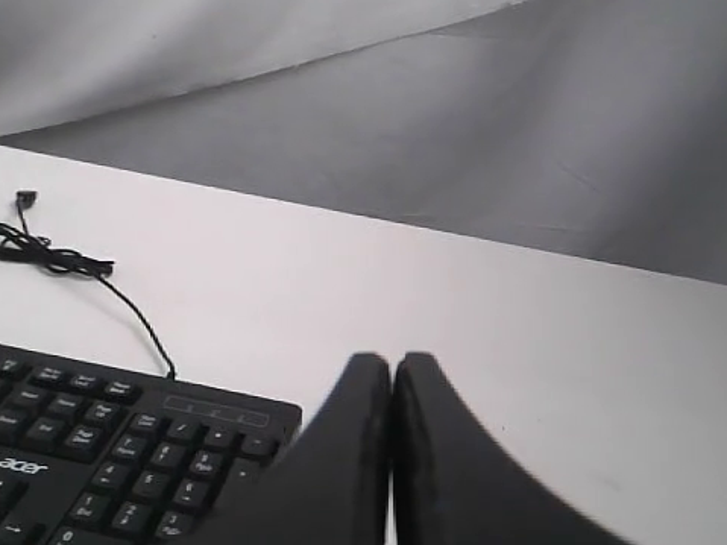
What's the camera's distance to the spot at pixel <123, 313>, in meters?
About 0.512 m.
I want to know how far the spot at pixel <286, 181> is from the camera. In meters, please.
About 0.994 m.
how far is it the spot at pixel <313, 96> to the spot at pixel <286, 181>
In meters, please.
About 0.123 m.
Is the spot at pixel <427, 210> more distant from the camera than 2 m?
No.
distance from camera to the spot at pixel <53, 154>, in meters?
About 1.023 m.
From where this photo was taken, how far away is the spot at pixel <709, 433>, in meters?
About 0.485 m.
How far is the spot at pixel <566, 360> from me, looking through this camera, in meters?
About 0.537 m.
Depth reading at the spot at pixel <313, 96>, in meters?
About 0.935 m.
